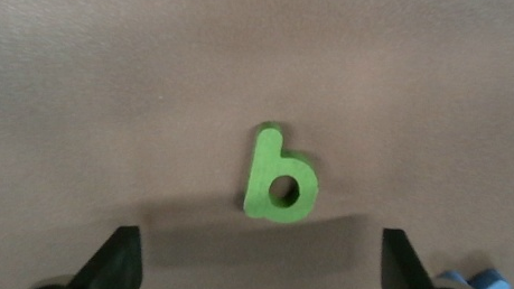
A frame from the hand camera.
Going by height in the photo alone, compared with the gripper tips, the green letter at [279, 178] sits higher.
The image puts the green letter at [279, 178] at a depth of 0.15 m.
